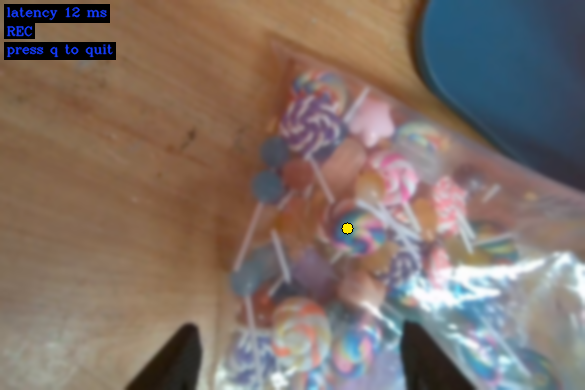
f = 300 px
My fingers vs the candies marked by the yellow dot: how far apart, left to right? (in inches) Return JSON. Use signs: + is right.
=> {"right_in": 0.9}
